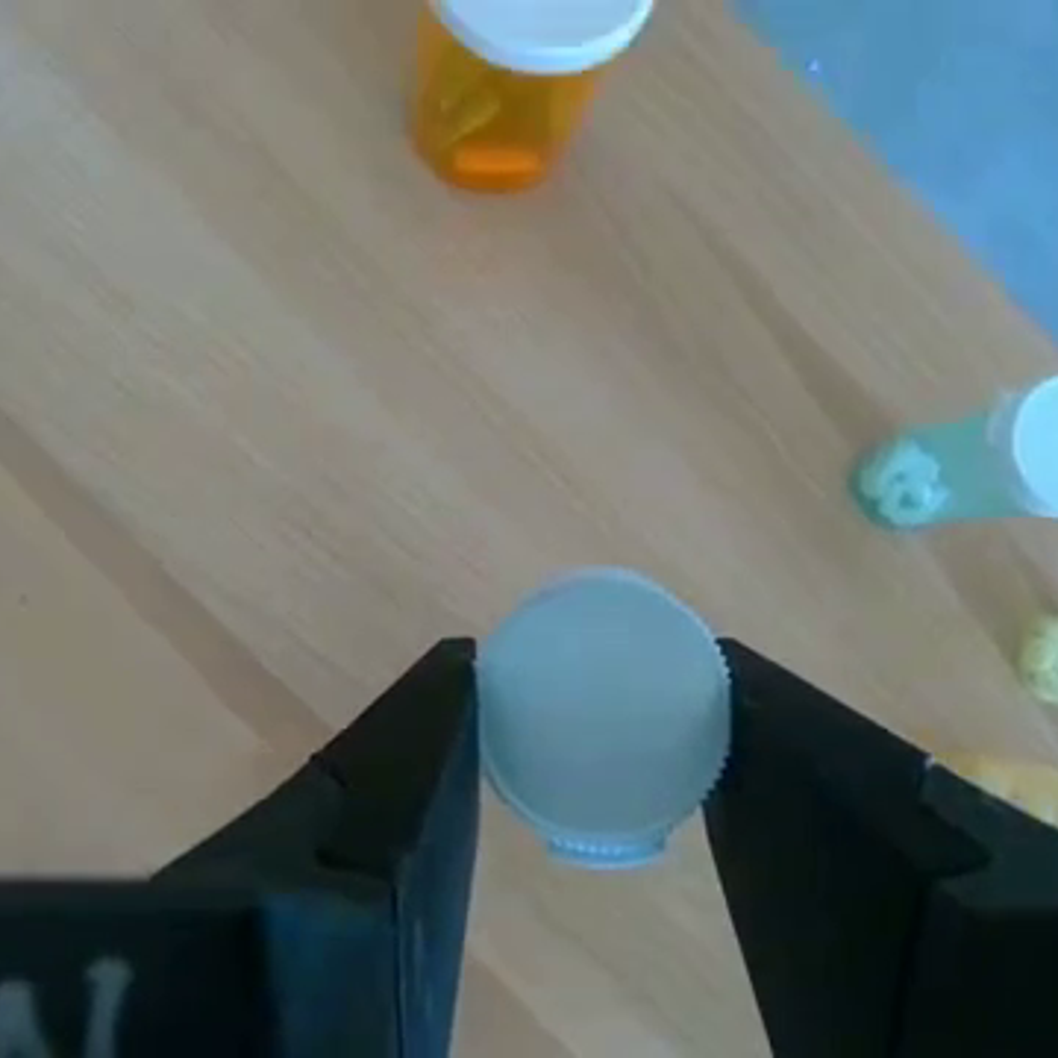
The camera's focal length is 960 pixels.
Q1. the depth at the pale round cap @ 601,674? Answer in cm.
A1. About 9.6 centimetres.

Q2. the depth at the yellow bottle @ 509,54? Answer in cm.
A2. About 16.0 centimetres.

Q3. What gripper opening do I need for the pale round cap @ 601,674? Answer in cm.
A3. About 2.7 centimetres across.

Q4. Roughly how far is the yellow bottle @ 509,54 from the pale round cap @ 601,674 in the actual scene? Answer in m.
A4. Best guess: 0.114 metres.

